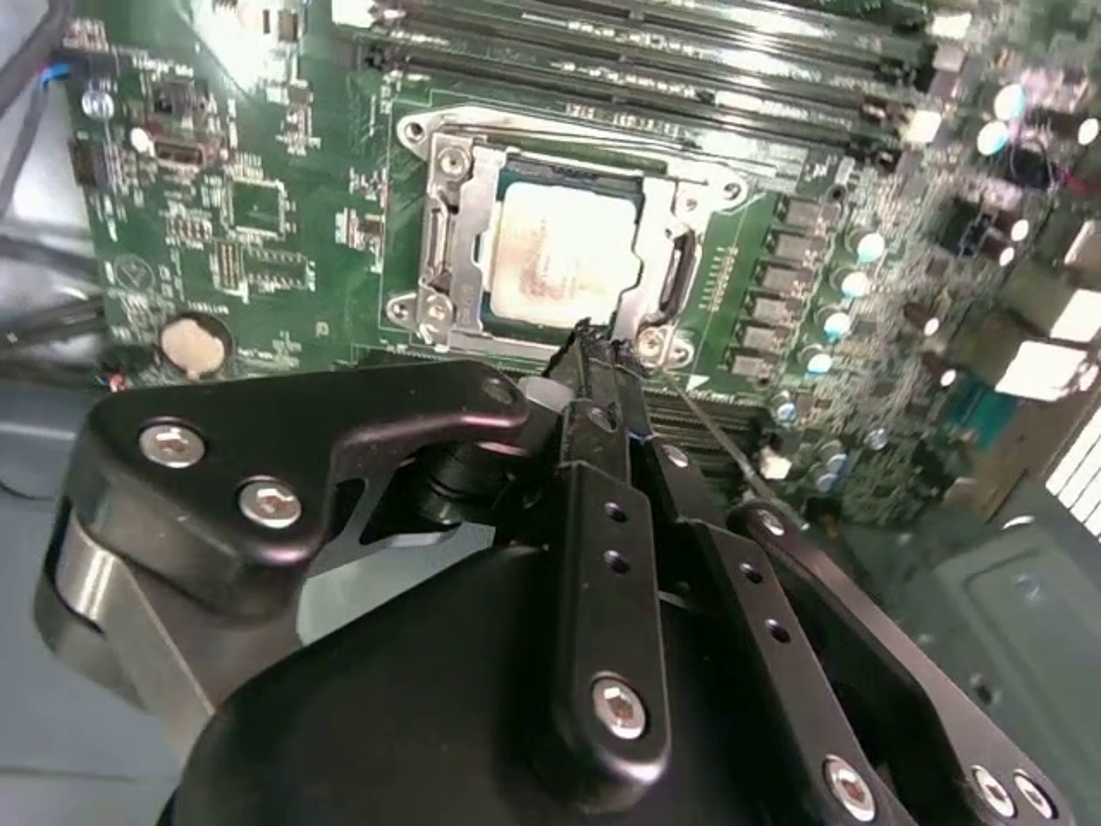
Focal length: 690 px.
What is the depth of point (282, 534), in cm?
6.7
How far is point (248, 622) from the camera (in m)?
0.068
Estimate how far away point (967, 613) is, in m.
0.205
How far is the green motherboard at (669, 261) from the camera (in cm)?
21.4
